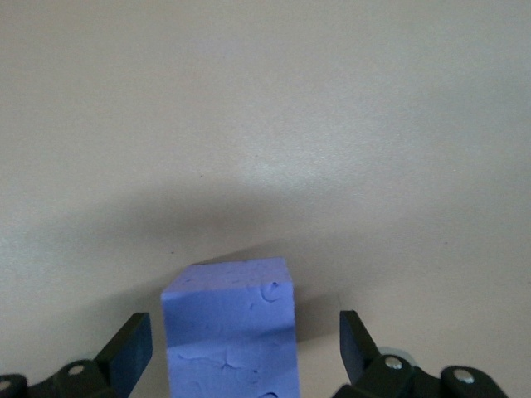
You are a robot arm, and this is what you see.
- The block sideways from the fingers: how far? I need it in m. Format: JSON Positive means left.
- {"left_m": 0.008}
